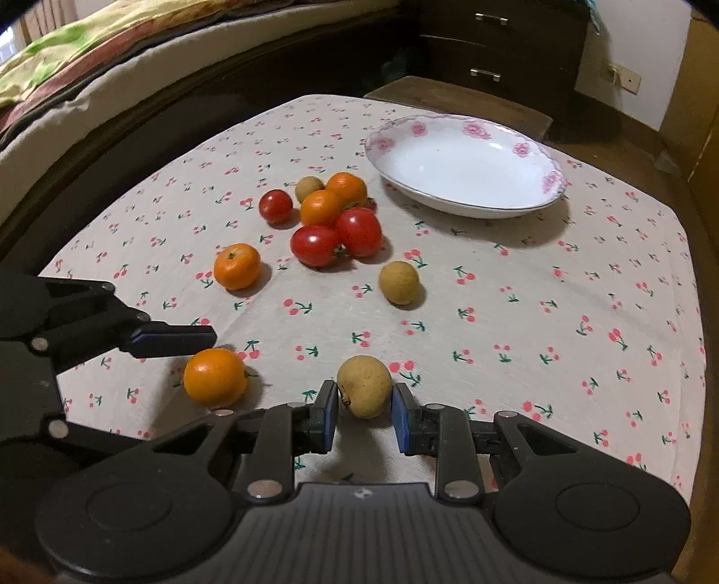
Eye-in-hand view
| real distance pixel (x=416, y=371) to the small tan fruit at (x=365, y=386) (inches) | 2 |
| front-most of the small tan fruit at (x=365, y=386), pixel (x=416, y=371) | small tan fruit at (x=365, y=386) |
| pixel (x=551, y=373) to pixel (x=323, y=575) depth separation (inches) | 6 |
